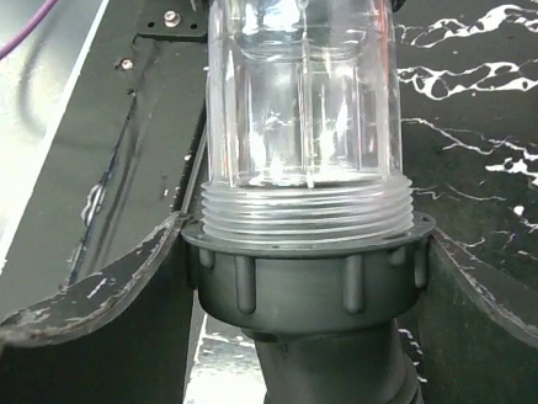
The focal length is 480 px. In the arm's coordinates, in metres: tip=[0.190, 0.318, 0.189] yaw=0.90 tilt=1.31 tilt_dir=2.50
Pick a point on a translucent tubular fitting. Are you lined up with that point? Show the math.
Translucent tubular fitting: pixel (305, 164)
Going straight down, the gripper lands at: (311, 229)
Error right in the image ~ 0.004 m
Error up in the image ~ 0.001 m
Image right, in the arm's axes = (cos(yaw), sin(yaw)) = (cos(0.90), sin(0.90)) = (0.622, 0.783)
Image up, in the arm's axes = (-sin(yaw), cos(yaw)) = (-0.783, 0.622)
Move = error right * image right + error up * image up = 0.004 * (0.622, 0.783) + 0.001 * (-0.783, 0.622) = (0.002, 0.004) m
Target = tip + move = (0.190, 0.318) + (0.002, 0.004) = (0.192, 0.322) m
Distance to move = sqrt(0.002**2 + 0.004**2) = 0.004 m
Lined up (within 0.02 m)? 0.004 < 0.02, so yes
